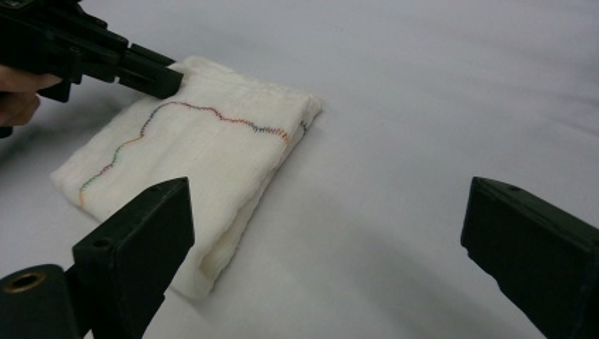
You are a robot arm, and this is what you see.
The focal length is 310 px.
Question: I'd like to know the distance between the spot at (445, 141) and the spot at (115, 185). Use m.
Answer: 0.199 m

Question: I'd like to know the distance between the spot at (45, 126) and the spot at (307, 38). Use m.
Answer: 0.239 m

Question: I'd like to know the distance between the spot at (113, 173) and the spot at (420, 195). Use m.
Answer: 0.185 m

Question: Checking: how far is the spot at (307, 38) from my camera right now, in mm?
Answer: 262 mm

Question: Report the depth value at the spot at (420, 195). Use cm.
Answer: 15.8 cm

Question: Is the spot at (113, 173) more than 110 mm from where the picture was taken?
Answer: Yes

